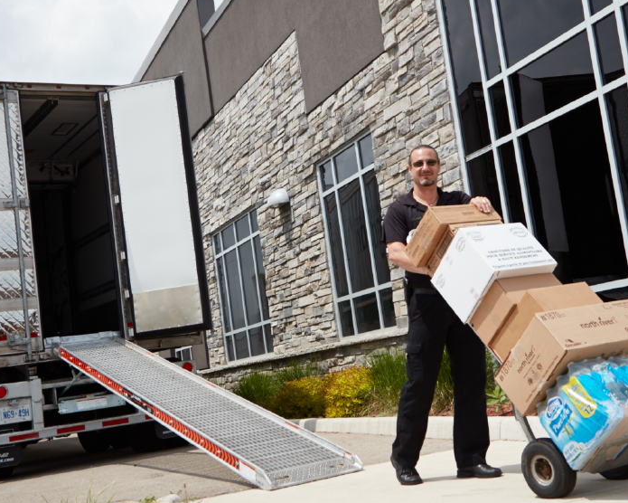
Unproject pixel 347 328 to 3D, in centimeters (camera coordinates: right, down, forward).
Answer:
(50, 117, 1204)

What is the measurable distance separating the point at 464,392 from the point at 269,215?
961 cm

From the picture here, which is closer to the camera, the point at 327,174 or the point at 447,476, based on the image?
the point at 447,476

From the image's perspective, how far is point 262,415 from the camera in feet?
21.7

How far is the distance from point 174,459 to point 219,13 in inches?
399

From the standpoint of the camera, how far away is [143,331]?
343 inches

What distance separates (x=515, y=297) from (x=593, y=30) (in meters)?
4.58

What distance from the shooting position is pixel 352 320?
1188cm

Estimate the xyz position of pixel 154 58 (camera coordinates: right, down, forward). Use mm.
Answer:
(-3847, -4663, 19189)

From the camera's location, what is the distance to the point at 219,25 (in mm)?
15623

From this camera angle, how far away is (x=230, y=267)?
53.0 feet

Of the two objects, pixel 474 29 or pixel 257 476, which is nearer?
pixel 257 476

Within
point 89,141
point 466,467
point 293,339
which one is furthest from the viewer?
point 293,339

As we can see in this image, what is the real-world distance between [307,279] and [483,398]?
828 cm

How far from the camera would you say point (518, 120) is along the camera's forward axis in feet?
28.1

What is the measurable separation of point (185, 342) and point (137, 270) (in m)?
1.04

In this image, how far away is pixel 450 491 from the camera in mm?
4329

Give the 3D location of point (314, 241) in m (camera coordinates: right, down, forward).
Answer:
(0.01, -0.16, 12.70)

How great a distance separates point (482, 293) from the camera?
13.1ft

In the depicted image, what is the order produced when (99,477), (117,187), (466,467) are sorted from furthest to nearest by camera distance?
1. (117,187)
2. (99,477)
3. (466,467)

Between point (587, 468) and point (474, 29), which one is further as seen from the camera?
point (474, 29)

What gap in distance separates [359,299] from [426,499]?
7556 mm

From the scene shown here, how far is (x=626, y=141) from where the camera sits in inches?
285
